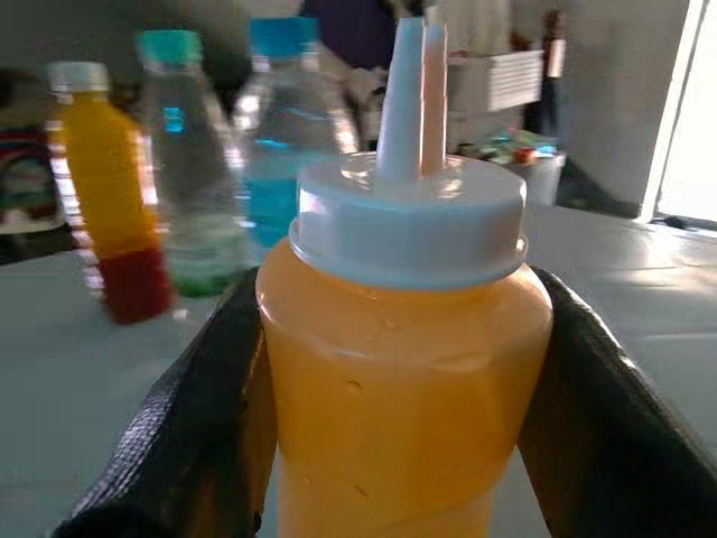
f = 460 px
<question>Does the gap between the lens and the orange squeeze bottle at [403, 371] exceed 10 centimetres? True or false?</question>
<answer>False</answer>
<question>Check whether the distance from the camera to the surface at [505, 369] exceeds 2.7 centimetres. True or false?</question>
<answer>True</answer>
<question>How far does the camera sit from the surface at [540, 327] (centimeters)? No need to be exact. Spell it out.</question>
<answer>Six centimetres</answer>
